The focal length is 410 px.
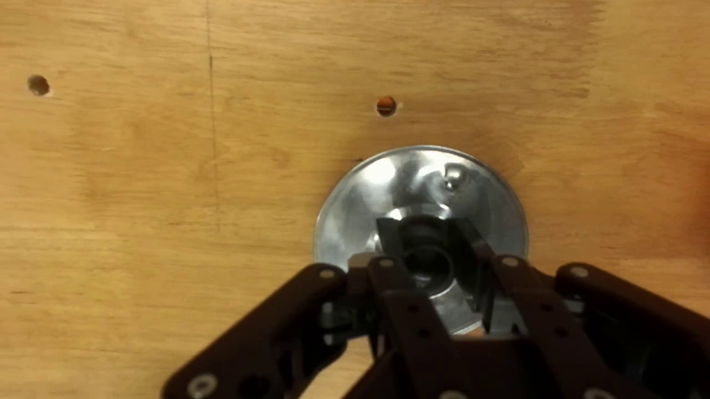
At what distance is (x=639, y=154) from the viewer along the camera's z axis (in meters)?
0.191

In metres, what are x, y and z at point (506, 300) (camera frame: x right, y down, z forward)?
(0.040, 0.026, 0.108)

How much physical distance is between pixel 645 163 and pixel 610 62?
0.051 meters

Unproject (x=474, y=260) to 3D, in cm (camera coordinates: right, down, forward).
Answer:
(4.0, 2.0, 13.8)

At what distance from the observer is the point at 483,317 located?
5.31 inches

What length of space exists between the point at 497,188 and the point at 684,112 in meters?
0.092

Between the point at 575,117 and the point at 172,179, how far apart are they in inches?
7.66

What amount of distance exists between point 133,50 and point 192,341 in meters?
0.151

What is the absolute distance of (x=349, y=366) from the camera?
22.6 cm

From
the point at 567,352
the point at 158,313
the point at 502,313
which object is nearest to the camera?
the point at 567,352

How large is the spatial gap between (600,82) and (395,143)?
9.6cm

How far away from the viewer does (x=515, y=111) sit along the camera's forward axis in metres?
0.188

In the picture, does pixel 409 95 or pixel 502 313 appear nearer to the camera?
pixel 502 313

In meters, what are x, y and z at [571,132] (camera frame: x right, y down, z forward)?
(0.100, -0.033, 0.190)

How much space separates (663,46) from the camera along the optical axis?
0.179m

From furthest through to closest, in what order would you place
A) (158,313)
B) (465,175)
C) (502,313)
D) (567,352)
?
(158,313)
(465,175)
(502,313)
(567,352)

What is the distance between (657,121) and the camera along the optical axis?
0.614 ft

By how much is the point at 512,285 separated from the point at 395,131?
0.101 m

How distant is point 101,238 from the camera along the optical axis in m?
0.210

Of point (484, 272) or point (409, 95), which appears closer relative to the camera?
point (484, 272)

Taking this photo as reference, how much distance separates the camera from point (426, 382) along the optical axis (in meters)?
0.072

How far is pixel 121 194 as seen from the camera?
0.669 ft

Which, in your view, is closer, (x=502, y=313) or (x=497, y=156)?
(x=502, y=313)
